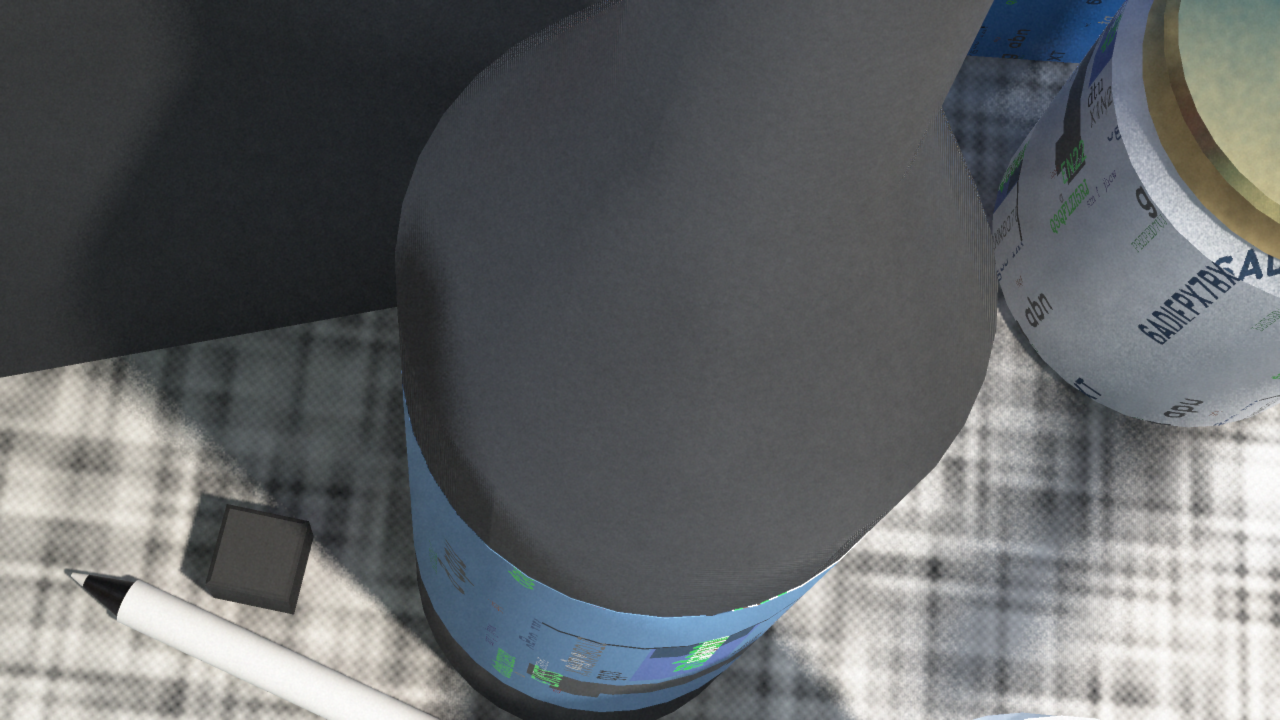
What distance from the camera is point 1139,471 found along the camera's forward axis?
1.402 ft

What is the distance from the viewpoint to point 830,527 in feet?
0.722

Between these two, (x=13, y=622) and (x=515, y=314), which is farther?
(x=13, y=622)

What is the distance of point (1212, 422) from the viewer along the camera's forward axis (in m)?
0.423

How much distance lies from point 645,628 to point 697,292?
0.091m

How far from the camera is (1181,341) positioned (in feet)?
1.246

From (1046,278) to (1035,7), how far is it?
6.9 centimetres

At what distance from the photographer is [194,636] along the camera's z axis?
15.16 inches

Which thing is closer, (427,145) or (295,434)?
(427,145)

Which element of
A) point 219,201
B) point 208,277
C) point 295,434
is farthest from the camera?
point 295,434

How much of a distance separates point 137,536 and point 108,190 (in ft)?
0.329

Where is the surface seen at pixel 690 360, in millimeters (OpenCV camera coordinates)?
(5, 0, 192)

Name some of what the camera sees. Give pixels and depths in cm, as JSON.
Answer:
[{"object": "block", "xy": [260, 559], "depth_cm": 38.3}]

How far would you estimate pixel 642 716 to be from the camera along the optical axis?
37.9 centimetres

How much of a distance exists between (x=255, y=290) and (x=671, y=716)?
127 millimetres

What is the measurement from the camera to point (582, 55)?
7.50 inches

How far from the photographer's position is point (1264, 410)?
428mm

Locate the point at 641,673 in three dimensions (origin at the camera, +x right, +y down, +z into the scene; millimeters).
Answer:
(0, 52, 308)
